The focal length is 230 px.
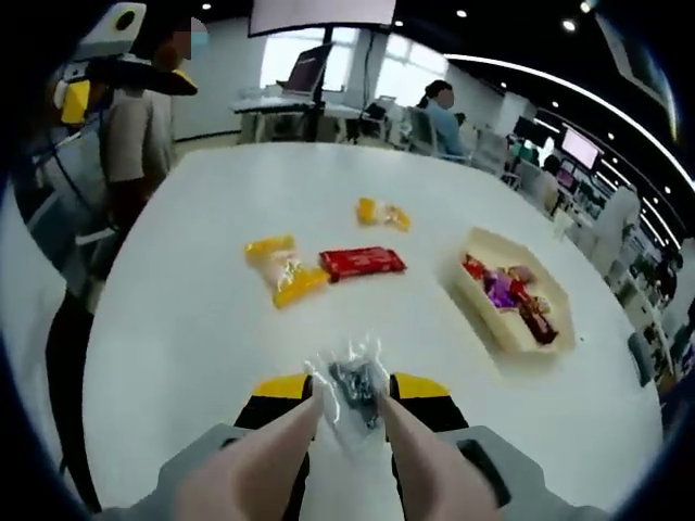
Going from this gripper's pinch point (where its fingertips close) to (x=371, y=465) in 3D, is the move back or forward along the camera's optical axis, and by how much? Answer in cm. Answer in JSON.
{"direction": "back", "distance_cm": 2.3}

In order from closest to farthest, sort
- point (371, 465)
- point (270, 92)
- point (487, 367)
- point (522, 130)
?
point (371, 465)
point (487, 367)
point (270, 92)
point (522, 130)

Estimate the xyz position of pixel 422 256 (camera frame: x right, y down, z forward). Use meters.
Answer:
(0.087, -0.014, 0.269)

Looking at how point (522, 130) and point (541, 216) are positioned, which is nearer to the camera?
point (541, 216)

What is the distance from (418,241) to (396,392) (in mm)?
233

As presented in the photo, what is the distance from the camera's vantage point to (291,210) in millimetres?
290

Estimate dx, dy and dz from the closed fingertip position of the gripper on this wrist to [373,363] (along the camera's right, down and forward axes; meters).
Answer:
(0.004, 0.012, 0.027)

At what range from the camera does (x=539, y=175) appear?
1.44m

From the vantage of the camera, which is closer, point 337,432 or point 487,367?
point 337,432

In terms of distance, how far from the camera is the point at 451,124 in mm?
1359

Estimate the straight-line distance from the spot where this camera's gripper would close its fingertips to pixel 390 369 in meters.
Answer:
0.04

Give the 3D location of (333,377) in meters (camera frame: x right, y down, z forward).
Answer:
(-0.012, 0.073, 0.143)

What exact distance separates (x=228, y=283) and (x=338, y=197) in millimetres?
217

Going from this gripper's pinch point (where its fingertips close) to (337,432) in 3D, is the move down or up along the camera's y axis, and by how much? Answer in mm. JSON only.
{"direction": "down", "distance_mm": 48}

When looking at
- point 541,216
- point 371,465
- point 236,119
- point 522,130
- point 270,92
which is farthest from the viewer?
point 236,119

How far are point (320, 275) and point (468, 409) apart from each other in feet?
0.56

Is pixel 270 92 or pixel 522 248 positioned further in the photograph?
pixel 270 92

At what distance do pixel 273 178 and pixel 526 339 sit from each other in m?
0.43

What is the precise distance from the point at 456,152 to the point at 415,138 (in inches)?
16.21

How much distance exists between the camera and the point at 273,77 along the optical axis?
293.2cm

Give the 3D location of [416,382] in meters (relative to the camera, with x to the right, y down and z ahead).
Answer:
(0.029, 0.052, 0.092)

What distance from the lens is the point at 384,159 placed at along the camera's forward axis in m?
0.57

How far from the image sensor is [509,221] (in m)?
0.46

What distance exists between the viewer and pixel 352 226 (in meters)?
0.29

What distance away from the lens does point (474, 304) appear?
0.703 ft

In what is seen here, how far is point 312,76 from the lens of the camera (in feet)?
1.81

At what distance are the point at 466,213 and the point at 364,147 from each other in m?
0.39
